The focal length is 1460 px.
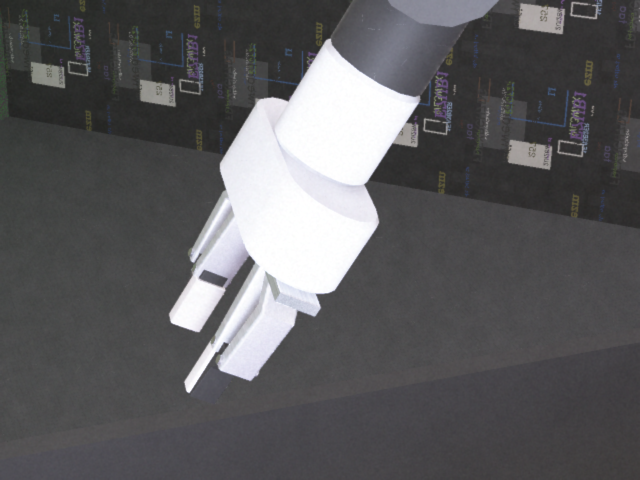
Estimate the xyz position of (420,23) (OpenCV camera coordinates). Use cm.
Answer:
(4.4, -9.4, 63.5)

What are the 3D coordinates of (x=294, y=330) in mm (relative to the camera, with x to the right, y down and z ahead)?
(-55, 196, 3161)

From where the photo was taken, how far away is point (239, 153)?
0.704 m

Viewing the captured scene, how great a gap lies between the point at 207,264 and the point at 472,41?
9.779 ft

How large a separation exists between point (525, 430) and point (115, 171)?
2.956 meters

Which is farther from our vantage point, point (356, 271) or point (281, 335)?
point (356, 271)

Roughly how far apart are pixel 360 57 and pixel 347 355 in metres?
2.443

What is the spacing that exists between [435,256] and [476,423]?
8.007ft

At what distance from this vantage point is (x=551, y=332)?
3.173 meters

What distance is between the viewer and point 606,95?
3564mm

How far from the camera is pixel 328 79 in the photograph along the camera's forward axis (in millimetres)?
653

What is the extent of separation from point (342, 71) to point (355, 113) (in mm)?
20

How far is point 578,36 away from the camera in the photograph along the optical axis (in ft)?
11.592

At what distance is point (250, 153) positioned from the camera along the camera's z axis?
27.27 inches

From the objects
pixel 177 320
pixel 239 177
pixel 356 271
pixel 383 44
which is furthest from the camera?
pixel 356 271

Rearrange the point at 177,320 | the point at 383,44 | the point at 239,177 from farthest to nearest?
the point at 177,320, the point at 239,177, the point at 383,44

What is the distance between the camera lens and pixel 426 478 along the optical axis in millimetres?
1075

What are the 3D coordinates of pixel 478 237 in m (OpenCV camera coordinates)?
(0.391, -0.006, 3.604)

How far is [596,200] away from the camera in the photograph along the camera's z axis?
144.99 inches

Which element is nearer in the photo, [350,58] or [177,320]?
[350,58]

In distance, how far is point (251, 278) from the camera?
2.235 feet

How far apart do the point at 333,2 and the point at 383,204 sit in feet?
1.754

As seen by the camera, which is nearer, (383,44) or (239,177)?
(383,44)
